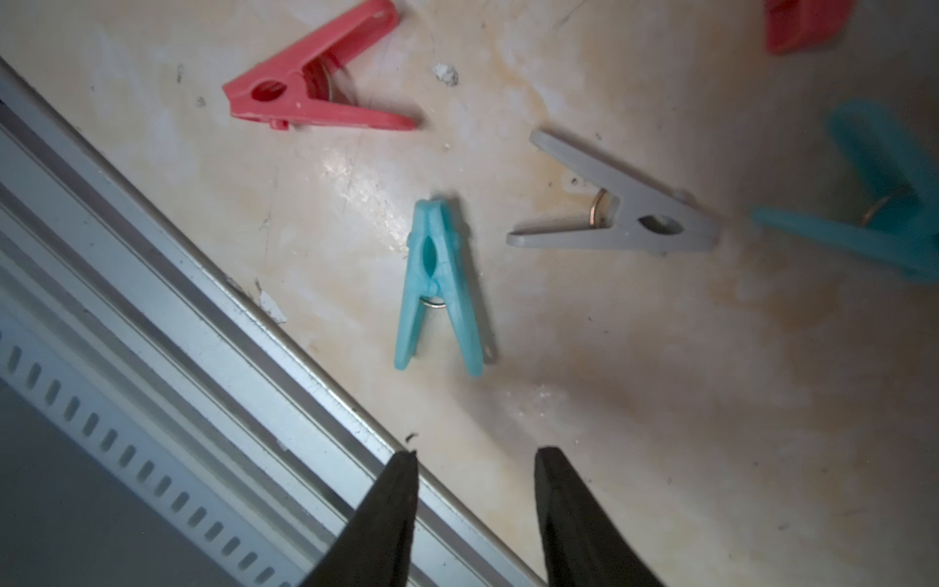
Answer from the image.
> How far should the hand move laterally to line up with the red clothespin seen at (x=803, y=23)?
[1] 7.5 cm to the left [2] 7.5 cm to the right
[2]
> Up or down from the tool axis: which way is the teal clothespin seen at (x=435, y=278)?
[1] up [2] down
[1]
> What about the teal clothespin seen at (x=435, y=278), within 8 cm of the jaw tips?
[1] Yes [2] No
[1]
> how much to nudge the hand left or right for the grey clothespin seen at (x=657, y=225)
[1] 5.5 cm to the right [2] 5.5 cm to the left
[1]
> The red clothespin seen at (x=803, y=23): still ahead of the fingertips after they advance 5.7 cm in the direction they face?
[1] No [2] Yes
[1]
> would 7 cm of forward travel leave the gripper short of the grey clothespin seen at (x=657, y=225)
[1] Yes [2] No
[2]
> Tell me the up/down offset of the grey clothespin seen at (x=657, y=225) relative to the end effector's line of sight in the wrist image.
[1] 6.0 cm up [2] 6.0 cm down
[1]
